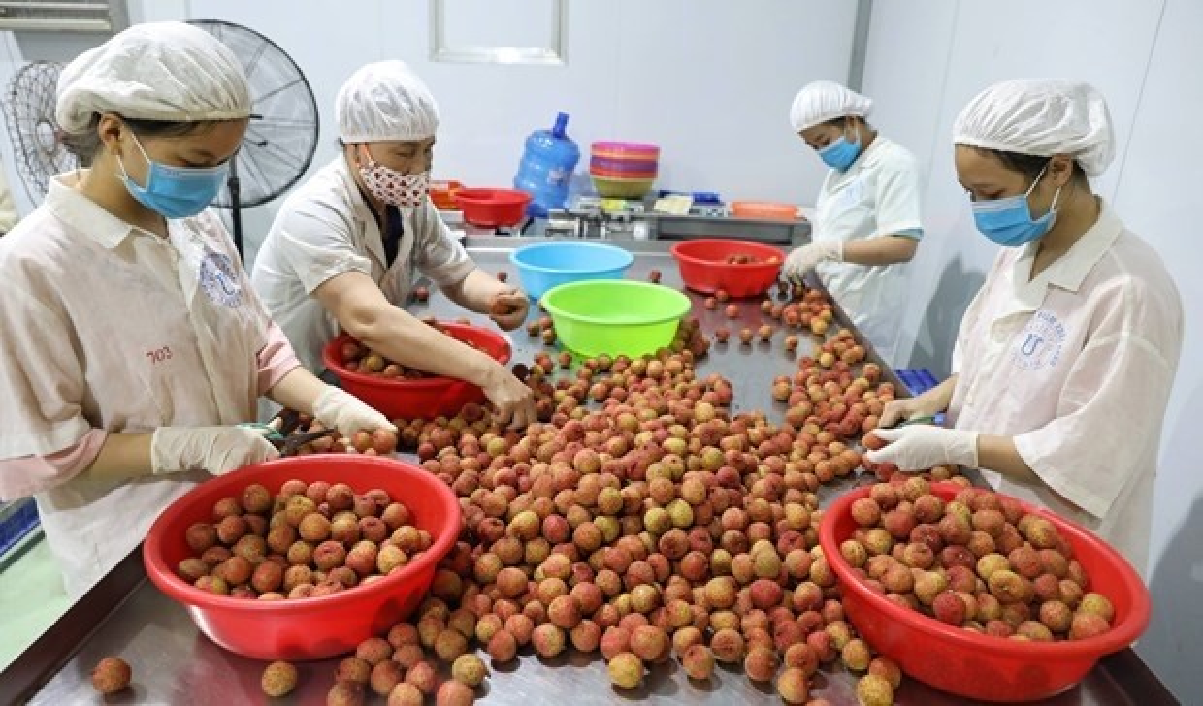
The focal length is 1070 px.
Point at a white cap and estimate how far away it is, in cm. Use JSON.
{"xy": [154, 78], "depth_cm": 149.5}
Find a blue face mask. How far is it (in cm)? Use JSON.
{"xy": [175, 187], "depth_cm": 155.6}
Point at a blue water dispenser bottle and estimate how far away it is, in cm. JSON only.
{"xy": [548, 167], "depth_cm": 417.2}
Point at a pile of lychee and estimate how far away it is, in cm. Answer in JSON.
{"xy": [973, 563], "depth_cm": 138.0}
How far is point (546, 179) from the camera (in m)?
4.190
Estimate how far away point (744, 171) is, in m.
4.489
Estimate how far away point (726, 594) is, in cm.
140.7
